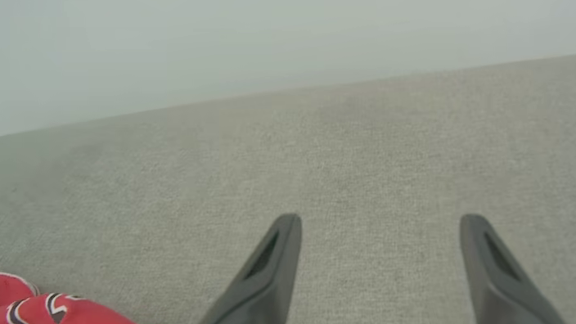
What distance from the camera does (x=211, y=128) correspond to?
0.458m

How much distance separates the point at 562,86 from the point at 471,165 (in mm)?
158

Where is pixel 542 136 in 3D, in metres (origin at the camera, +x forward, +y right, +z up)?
(0.293, 0.204, 0.023)

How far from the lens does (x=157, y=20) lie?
69.1cm

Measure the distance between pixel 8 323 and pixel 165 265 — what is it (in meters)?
0.092

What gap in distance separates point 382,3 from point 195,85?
1.134 ft

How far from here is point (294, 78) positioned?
69.5 cm

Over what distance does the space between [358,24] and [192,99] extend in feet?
1.065

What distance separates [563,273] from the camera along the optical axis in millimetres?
198

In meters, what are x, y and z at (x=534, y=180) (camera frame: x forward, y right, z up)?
(0.259, 0.176, -0.011)

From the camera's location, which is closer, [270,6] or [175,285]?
[175,285]

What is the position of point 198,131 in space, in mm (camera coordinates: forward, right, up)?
(459, -93, 32)

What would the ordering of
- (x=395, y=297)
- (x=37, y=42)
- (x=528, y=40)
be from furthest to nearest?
(x=37, y=42)
(x=528, y=40)
(x=395, y=297)

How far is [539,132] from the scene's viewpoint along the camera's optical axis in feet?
0.976

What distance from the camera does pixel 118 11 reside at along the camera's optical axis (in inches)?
27.47

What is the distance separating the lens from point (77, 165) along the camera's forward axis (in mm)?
470

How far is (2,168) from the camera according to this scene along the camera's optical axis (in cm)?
52.6

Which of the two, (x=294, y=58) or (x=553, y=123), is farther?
(x=294, y=58)

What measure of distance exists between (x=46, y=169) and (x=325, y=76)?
40.3 cm

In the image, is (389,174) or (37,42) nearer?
(389,174)

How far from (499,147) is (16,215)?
0.438 m

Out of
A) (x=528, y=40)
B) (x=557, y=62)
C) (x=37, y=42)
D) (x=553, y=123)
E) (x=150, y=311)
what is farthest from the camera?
(x=37, y=42)

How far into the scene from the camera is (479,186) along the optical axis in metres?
0.268
